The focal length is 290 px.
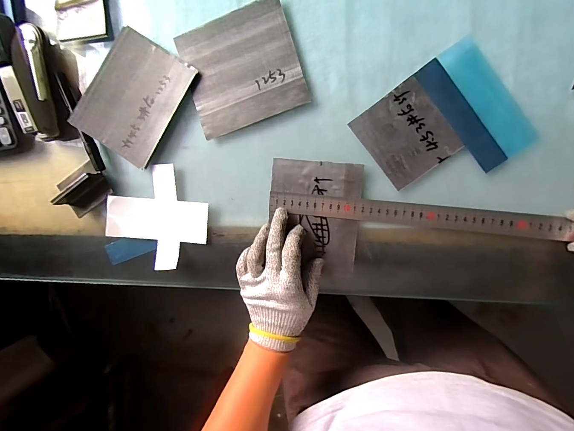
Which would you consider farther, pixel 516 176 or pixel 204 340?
pixel 204 340

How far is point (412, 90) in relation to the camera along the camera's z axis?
346mm

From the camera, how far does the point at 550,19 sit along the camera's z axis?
1.089 ft

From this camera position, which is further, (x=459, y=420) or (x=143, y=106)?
(x=143, y=106)

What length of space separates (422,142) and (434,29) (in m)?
0.135

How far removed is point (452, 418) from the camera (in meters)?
0.268

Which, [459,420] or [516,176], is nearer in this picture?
[459,420]

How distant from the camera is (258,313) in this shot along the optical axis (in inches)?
14.81

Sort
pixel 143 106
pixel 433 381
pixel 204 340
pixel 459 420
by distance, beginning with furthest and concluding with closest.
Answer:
pixel 204 340, pixel 143 106, pixel 433 381, pixel 459 420

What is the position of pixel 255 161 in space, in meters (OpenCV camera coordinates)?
(-0.042, -0.071, 0.389)

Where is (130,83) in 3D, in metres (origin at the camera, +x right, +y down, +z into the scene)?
(-0.206, -0.174, 0.386)

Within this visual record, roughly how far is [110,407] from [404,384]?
148.5cm

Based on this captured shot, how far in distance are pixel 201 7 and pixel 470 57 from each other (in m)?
0.338

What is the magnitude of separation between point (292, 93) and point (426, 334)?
501mm

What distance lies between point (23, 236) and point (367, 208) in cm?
49.1

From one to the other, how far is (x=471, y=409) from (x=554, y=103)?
0.350 meters

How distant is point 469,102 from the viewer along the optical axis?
340 mm

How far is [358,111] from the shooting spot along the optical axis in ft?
1.195

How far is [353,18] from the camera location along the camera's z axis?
358 mm

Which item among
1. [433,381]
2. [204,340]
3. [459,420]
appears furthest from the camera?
[204,340]

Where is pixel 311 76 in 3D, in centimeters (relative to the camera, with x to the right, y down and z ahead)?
(3.0, -17.5, 36.8)

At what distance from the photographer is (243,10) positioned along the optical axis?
36.5 centimetres

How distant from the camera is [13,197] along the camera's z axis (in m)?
0.436
